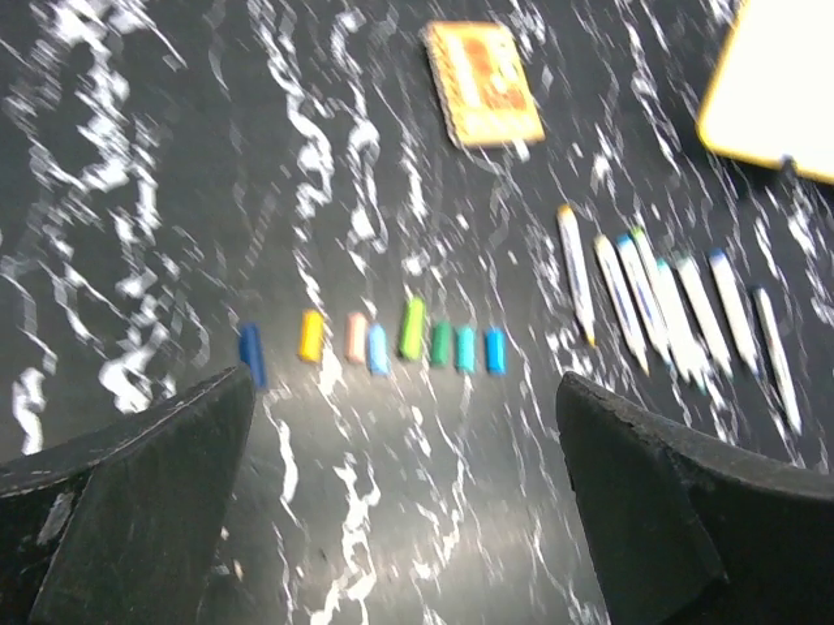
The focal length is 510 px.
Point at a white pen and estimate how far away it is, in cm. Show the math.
Position in the image: (606, 257)
Edges: (599, 235), (645, 371)
Size in pixels = √((645 − 599)² + (371 − 235)²) = 144 px
Physical size ≈ 11.7 cm
Distance from the camera = focal length × physical size ÷ size in pixels = 510 × 11.7 ÷ 144 = 41.4 cm
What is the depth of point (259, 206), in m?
0.36
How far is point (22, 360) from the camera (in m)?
0.30
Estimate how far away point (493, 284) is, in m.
0.40
